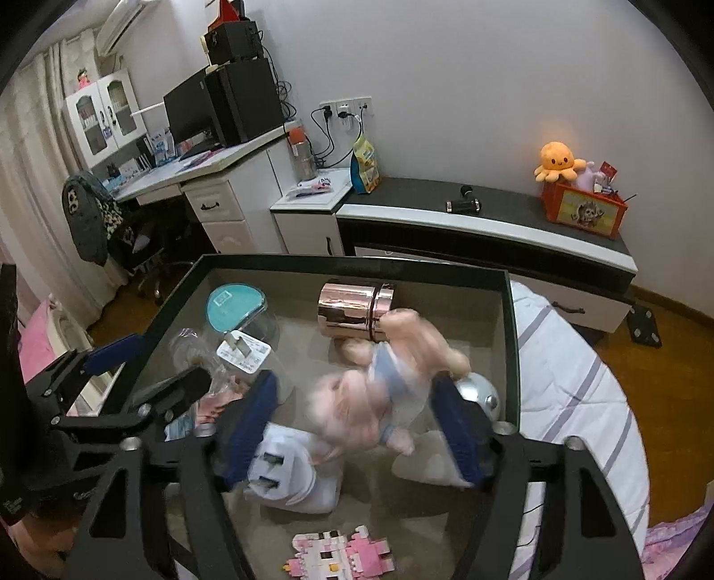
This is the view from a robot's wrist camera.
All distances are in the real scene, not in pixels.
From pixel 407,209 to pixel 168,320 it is eighty-eight centimetres.
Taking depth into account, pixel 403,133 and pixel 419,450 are one hundred nineteen centimetres apart.
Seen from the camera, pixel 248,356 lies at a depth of sixteen centimetres.
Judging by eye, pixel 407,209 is ninety-three centimetres from the camera.
